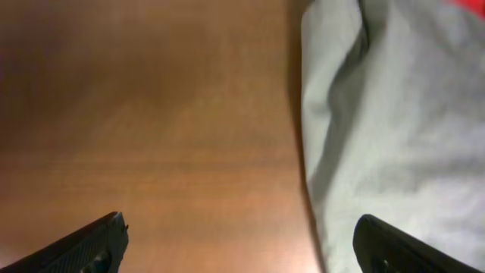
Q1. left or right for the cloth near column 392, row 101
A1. right

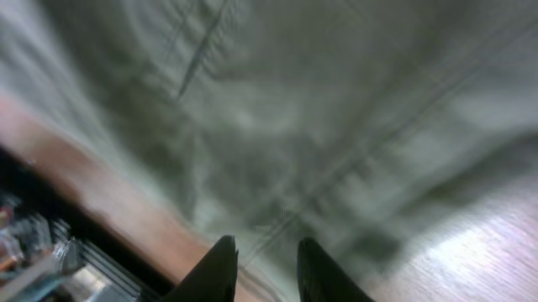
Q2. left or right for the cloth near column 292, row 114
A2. right

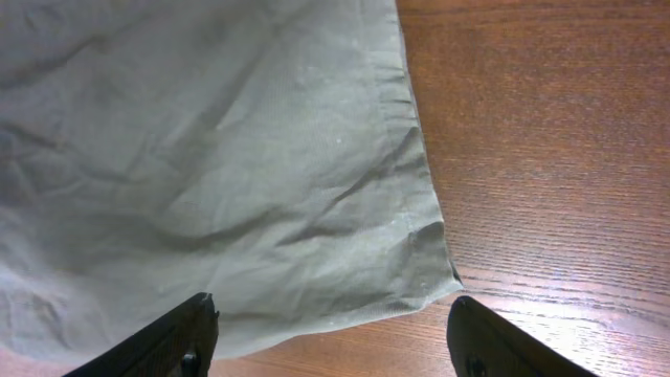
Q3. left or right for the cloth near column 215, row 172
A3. left

